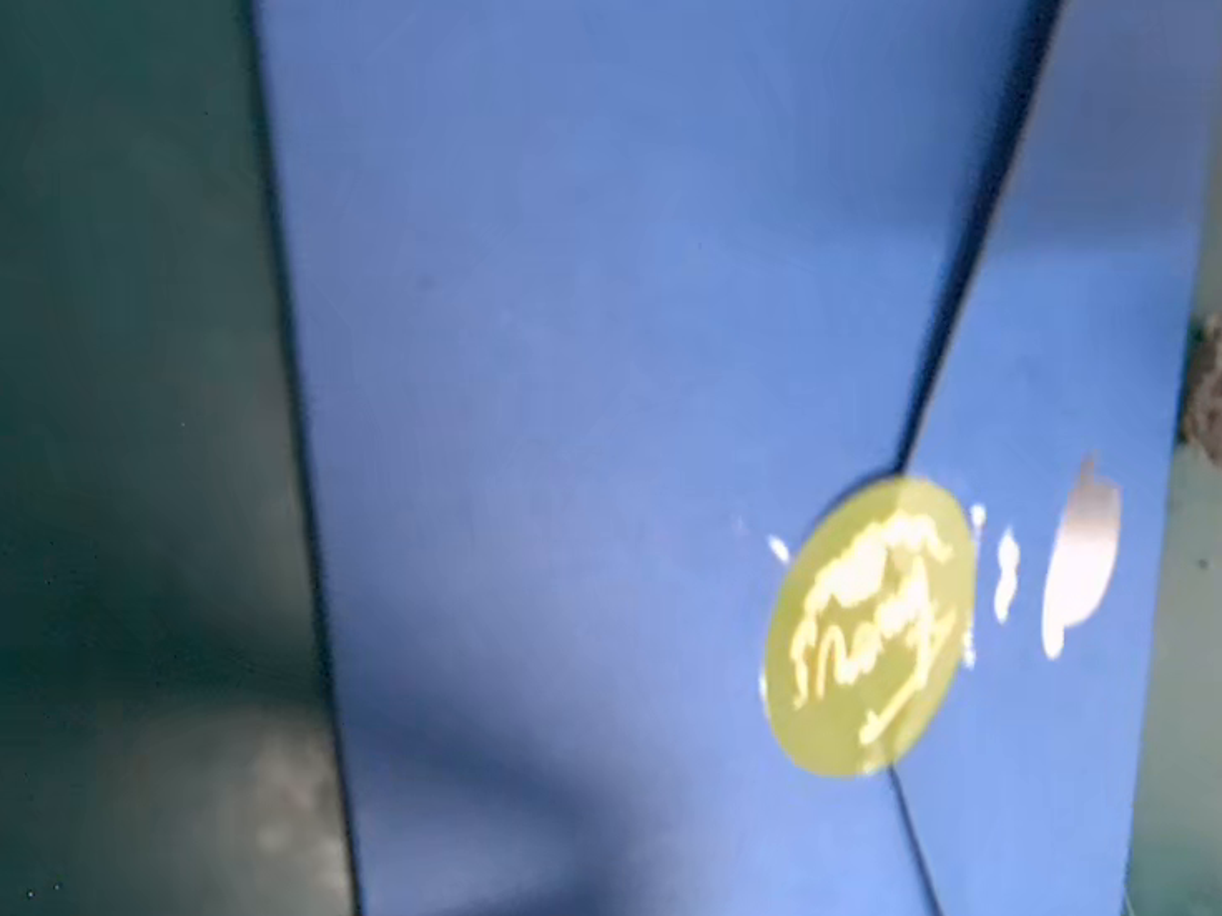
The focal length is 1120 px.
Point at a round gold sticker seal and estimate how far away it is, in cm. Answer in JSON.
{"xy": [867, 635], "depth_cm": 11.7}
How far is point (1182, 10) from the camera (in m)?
0.123
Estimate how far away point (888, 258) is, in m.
0.106
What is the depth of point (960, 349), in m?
0.115
